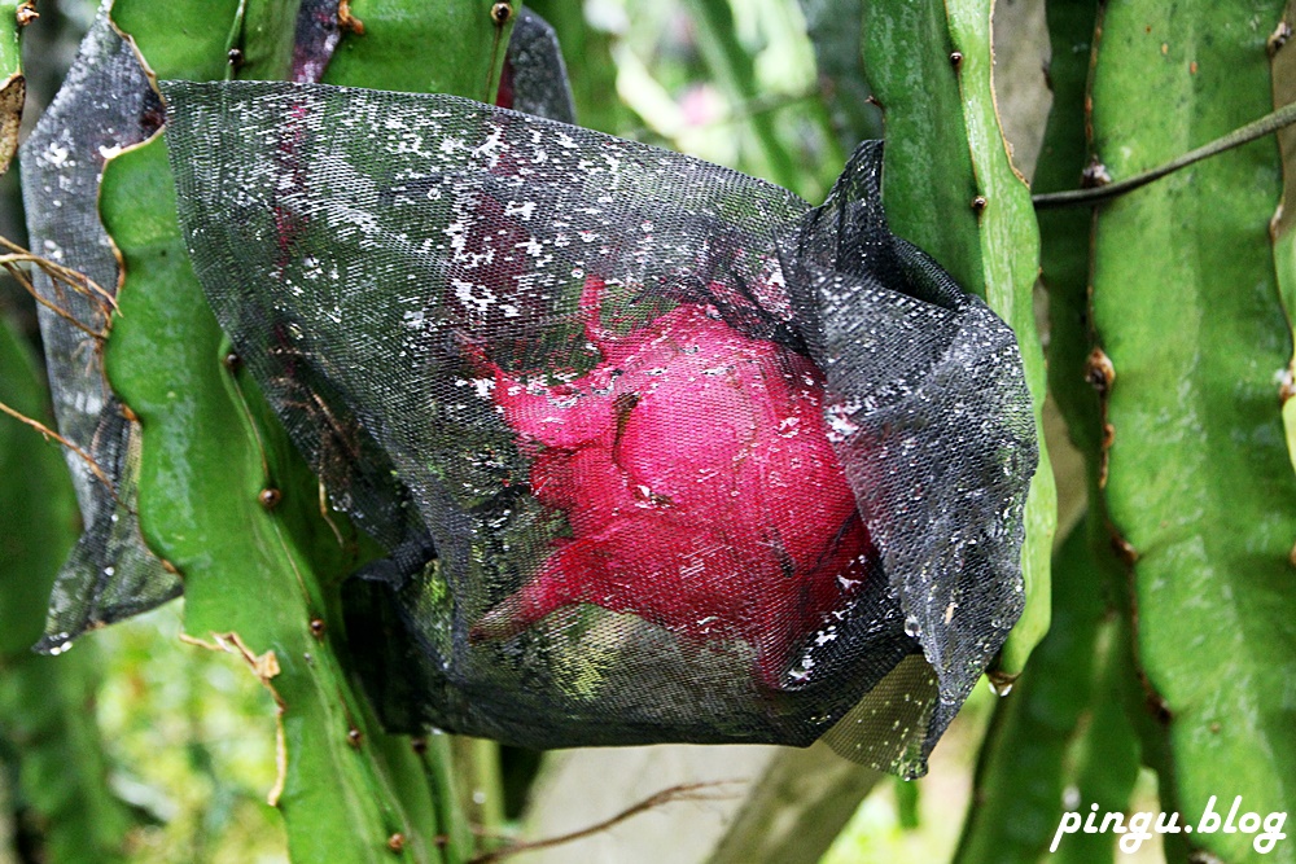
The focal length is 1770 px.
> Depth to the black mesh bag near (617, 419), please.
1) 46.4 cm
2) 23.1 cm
1
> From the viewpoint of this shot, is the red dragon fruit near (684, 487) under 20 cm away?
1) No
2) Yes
1
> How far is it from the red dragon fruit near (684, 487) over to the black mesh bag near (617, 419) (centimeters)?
2.5 cm
